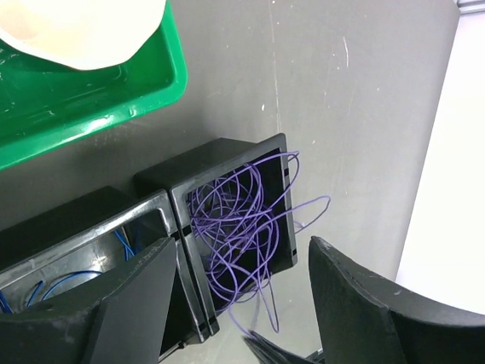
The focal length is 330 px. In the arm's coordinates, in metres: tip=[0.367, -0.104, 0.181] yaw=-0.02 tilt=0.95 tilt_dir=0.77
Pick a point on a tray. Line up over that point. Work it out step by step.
Tray: pixel (25, 104)
Where the gripper would land: (145, 208)
Error right in the picture ≈ -0.042 m
Error up in the picture ≈ 0.065 m
Picture right, in the arm's axes = (cos(yaw), sin(yaw)) = (cos(-0.02), sin(-0.02)) = (1.000, -0.020)
Picture up, in the arm's axes = (-sin(yaw), cos(yaw)) = (0.020, 1.000)
Move = error right × picture right + error up × picture up = -0.042 × (1.000, -0.020) + 0.065 × (0.020, 1.000) = (-0.041, 0.066) m
Goal = tip + move = (0.367, -0.104) + (-0.041, 0.066) = (0.326, -0.038) m
Length of the move = √((-0.041)² + 0.066²) = 0.078 m
Lined up already (within 0.02 m)? 0.078 ≥ 0.02, so no
